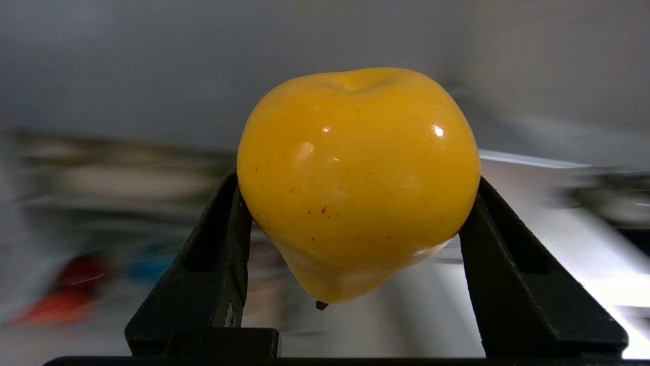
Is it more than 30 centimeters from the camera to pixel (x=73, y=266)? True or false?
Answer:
true
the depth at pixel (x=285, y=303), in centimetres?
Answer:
Pixel (x=285, y=303) lies at roughly 45.6 centimeters from the camera.
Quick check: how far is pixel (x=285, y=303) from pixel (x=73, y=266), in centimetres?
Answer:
The real-world distance between pixel (x=285, y=303) and pixel (x=73, y=266) is approximately 32.3 centimeters.
